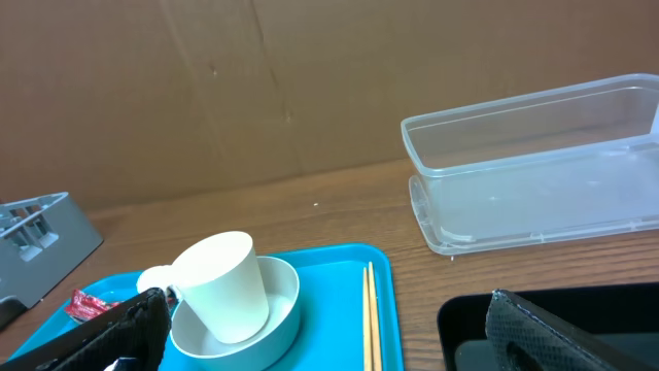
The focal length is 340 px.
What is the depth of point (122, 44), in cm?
57.2
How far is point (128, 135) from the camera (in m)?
0.658
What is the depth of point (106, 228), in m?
0.653
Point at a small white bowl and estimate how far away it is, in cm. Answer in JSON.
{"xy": [250, 355], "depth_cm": 26.9}
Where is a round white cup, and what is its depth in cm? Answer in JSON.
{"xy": [218, 281], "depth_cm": 27.4}
